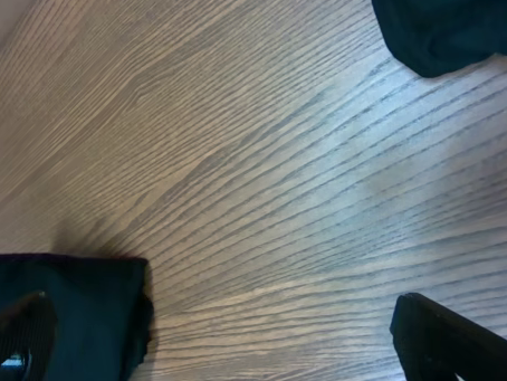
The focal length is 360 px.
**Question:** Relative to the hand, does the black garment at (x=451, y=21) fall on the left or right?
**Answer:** right

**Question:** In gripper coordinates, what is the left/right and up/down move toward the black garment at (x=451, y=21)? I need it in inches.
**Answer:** 4.7 in right; 2.7 in up

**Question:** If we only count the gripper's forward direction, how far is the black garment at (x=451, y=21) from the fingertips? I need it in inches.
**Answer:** 5.4 in

